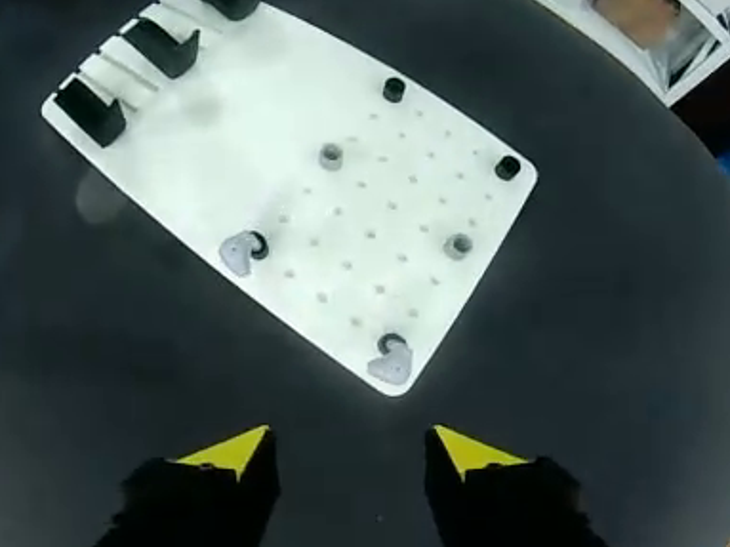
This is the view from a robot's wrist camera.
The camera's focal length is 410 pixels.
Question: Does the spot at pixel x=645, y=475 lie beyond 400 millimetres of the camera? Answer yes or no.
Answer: no

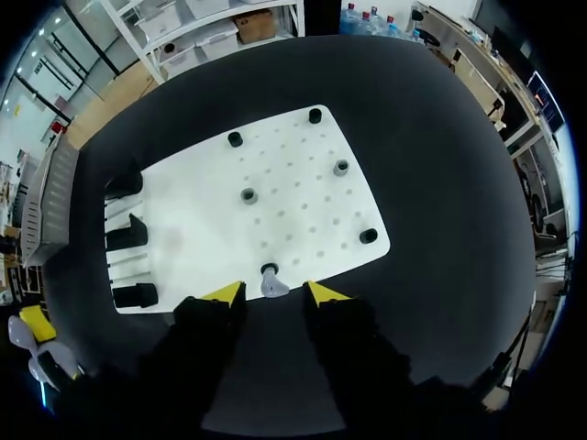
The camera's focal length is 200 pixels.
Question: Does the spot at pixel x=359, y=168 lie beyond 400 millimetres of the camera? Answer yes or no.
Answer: no

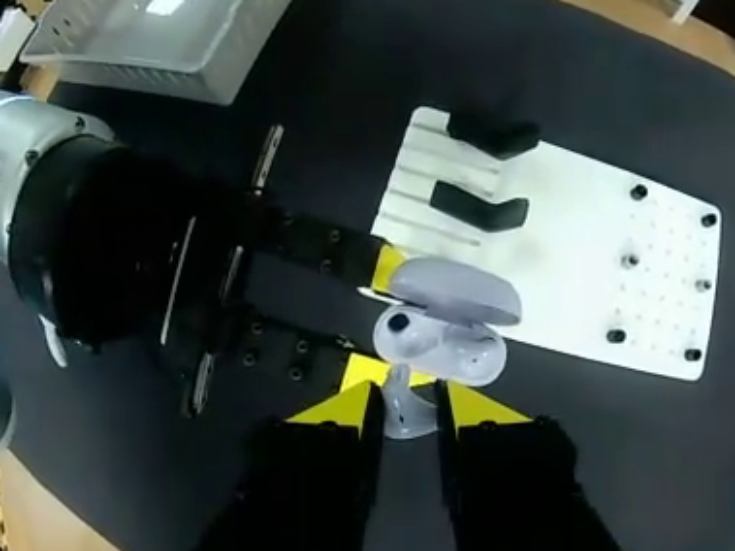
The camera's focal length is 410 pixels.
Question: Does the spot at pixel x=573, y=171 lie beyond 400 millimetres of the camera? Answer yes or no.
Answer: no

